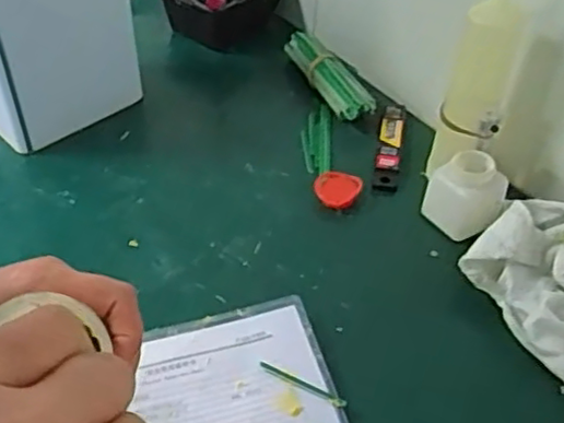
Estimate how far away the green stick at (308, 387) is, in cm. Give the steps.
Opposite edges: (259, 362), (346, 406)
Physical size ≈ 7.2 cm
Size in the image = √((346 − 259)² + (406 − 362)²) = 97 px
Focal length ≈ 710 px
Distance = focal length × physical size ÷ size in the image = 710 × 7.2 ÷ 97 = 52.7 cm
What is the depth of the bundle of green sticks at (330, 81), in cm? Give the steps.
Opposite edges: (292, 34), (362, 114)
Physical size ≈ 12.0 cm
Size in the image = √((362 − 292)² + (114 − 34)²) = 106 px
Distance = focal length × physical size ÷ size in the image = 710 × 12.0 ÷ 106 = 80.4 cm
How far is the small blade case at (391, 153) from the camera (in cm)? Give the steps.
Opposite edges: (393, 104), (383, 191)
Physical size ≈ 9.0 cm
Size in the image = √((393 − 383)² + (191 − 104)²) = 88 px
Distance = focal length × physical size ÷ size in the image = 710 × 9.0 ÷ 88 = 72.6 cm
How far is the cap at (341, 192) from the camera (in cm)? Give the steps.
Opposite edges: (313, 188), (362, 188)
Physical size ≈ 4.8 cm
Size in the image = 362 − 313 = 49 px
Distance = focal length × physical size ÷ size in the image = 710 × 4.8 ÷ 49 = 69.6 cm
